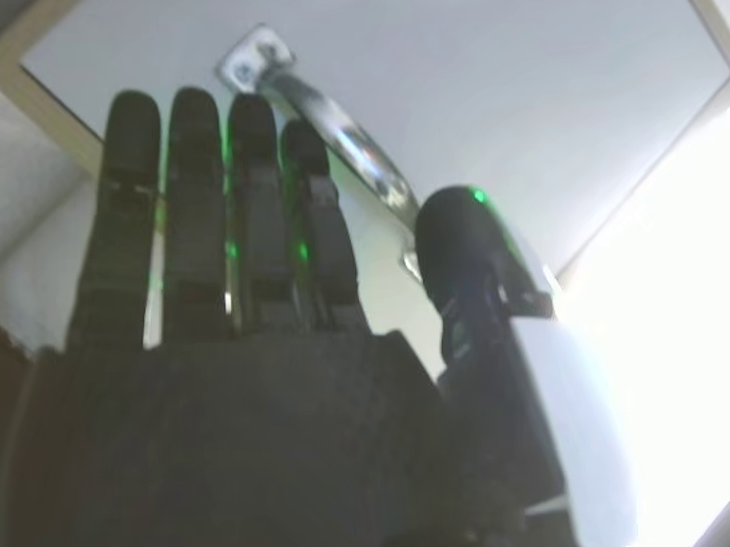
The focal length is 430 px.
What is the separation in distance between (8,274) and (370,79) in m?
0.346

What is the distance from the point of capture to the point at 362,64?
0.197m

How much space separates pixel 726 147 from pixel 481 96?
1.413ft

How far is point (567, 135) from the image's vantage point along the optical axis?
0.720 feet

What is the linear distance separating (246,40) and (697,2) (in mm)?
248

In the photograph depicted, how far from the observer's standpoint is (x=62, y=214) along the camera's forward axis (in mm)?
343

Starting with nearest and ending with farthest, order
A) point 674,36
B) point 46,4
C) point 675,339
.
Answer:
point 46,4
point 674,36
point 675,339

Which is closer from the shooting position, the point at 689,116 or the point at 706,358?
the point at 689,116

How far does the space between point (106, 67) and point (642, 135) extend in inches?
10.46

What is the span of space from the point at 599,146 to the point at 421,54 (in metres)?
0.106

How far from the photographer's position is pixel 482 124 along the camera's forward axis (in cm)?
21.0

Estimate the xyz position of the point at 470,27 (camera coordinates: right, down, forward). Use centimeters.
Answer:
(5.1, -11.9, 20.5)

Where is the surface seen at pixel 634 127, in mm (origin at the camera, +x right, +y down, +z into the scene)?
(145, -79, 227)

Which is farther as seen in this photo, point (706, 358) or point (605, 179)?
point (706, 358)

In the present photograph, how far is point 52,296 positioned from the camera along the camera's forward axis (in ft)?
1.138

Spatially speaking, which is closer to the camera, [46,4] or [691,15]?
[46,4]

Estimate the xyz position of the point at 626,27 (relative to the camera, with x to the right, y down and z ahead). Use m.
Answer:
(0.139, -0.131, 0.222)

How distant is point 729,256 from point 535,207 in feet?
1.354

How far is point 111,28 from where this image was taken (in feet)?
0.566

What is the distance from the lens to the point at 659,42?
0.745 feet

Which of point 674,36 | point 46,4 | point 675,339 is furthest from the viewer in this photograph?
point 675,339

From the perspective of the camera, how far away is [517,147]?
0.703 feet

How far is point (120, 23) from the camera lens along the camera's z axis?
0.173 metres
